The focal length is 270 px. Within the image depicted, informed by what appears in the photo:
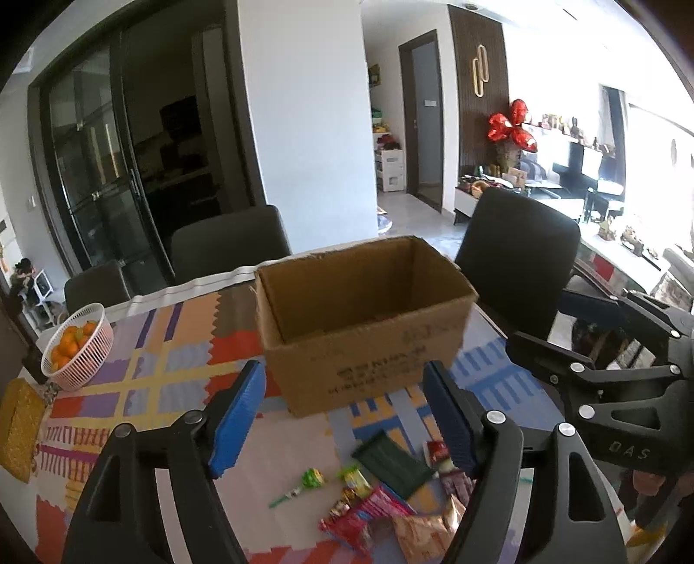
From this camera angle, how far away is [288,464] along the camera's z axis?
27.3 centimetres

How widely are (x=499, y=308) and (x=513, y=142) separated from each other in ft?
7.225

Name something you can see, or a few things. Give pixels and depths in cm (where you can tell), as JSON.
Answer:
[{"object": "cardboard box", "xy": [369, 321]}, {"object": "dark green packet", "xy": [393, 464], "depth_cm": 25.5}, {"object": "green lollipop", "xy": [304, 484], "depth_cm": 24.0}, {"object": "worktop", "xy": [174, 369], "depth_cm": 40.1}]

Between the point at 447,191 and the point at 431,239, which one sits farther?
the point at 447,191

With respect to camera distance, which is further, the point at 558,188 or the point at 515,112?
the point at 558,188

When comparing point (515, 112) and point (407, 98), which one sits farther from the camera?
point (407, 98)

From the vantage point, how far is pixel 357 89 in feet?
3.438

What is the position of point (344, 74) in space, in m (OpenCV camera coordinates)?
(0.002, -1.089, 0.986)

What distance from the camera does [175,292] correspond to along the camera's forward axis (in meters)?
0.609

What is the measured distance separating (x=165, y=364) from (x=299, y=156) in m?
1.148

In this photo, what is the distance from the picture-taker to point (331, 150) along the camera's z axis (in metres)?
1.221

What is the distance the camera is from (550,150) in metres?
2.216

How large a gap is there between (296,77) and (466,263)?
44.82 inches

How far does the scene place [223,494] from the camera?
0.771ft

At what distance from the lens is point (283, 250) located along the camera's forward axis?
0.769 m

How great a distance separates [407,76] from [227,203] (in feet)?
9.373

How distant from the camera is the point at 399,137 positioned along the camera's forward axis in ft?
10.188

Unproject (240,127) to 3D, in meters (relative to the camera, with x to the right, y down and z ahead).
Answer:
(-0.493, -0.804, 1.026)
